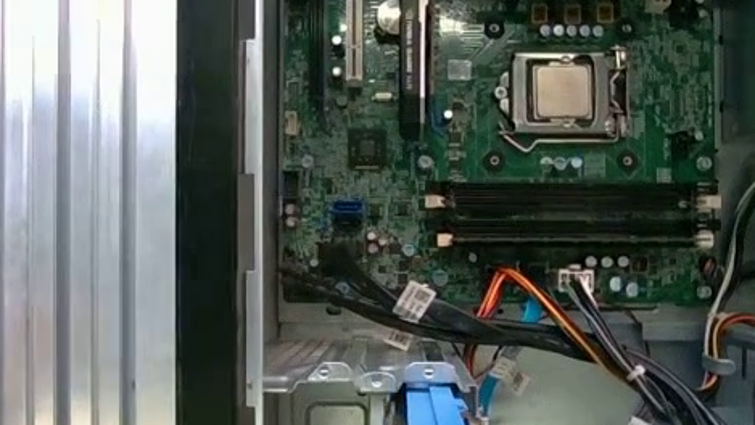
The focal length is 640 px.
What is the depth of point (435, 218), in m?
0.345
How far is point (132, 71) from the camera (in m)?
0.379
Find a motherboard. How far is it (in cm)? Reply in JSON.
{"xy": [498, 41], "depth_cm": 35.8}
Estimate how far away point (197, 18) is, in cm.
20.1
